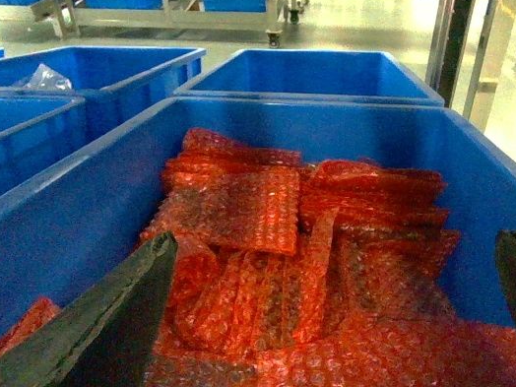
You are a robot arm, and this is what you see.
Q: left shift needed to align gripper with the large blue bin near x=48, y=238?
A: Yes.
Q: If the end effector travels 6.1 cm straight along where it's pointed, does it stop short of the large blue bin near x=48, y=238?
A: Yes.
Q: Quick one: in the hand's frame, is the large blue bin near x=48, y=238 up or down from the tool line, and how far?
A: 10.5 cm down.
